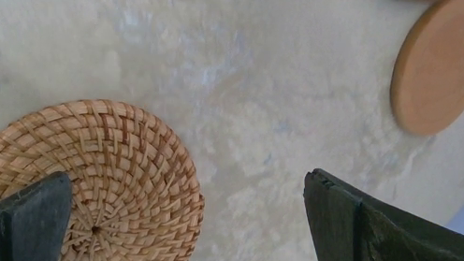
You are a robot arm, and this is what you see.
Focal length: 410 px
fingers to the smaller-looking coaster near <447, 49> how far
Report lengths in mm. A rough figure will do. Measured at the fingertips, my distance to the smaller-looking coaster near <447, 49> is 182 millimetres.
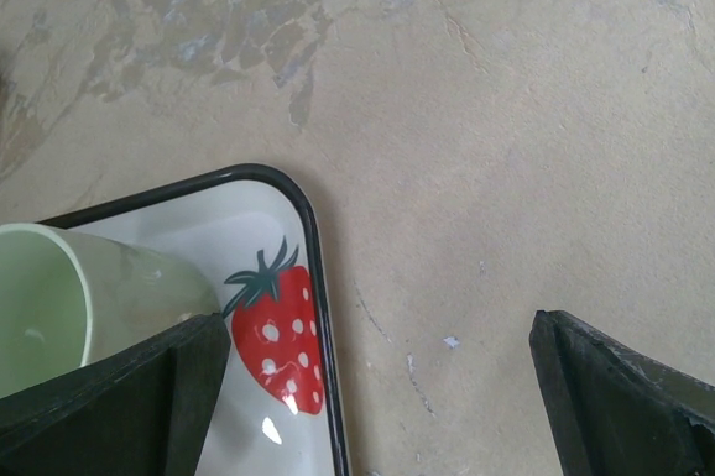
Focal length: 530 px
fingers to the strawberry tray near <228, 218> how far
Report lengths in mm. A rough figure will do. Measured at the fingertips, my distance to the strawberry tray near <228, 218> is 163 millimetres.
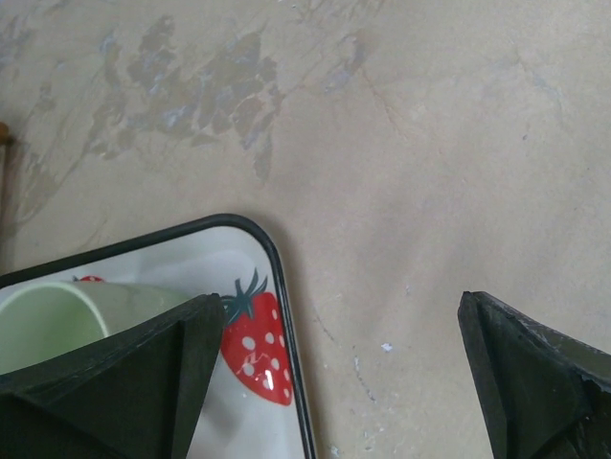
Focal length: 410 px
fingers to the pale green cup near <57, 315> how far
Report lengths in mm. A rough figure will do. Measured at the fingertips, my distance to the pale green cup near <57, 315> is 184 millimetres.
